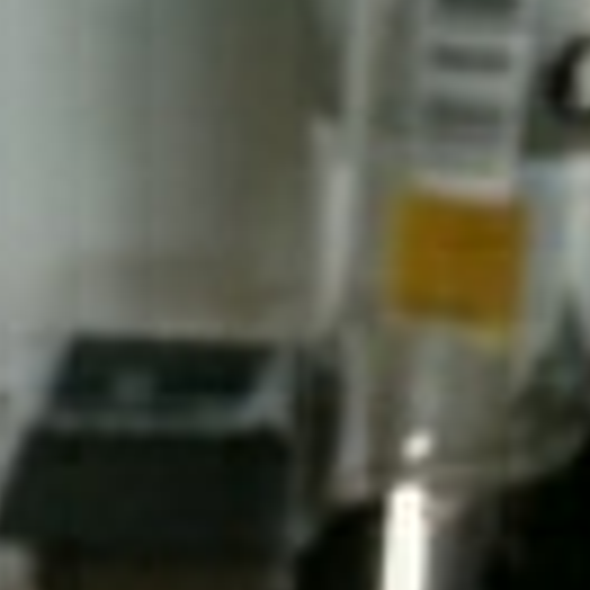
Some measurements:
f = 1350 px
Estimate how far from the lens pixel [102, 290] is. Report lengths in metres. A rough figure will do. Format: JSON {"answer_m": 0.07}
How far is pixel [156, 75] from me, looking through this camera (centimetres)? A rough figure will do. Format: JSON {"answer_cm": 7}
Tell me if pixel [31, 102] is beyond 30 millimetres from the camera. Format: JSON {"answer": true}
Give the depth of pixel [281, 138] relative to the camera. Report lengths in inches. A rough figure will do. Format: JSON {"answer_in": 3}
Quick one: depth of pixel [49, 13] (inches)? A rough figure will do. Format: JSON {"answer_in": 3}
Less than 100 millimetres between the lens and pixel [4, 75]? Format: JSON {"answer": true}
